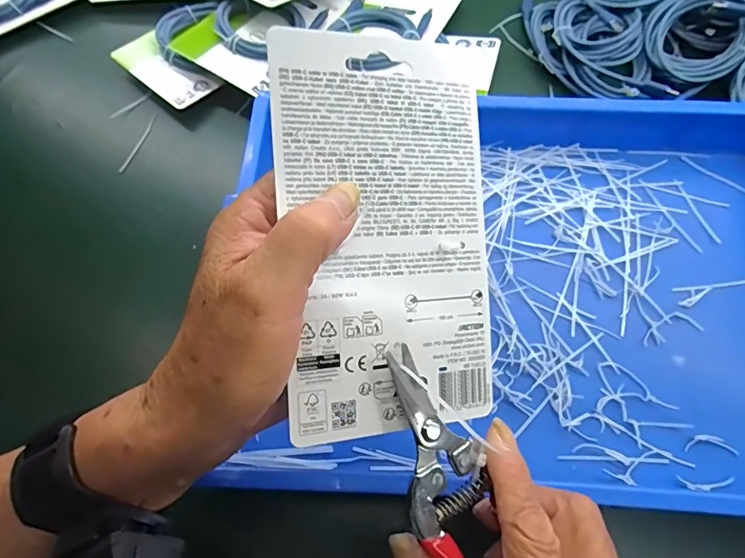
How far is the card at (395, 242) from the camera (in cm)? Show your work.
Edge pixels: (366, 36), (390, 433)
Actual size ~ 18.1 cm
Apparent size = sqrt((390 - 366)**2 + (433 - 36)**2) = 398 px
Focal length ~ 490 px
Distance from the camera = focal length * actual size / apparent size = 490 * 18.1 / 398 = 22.3 cm
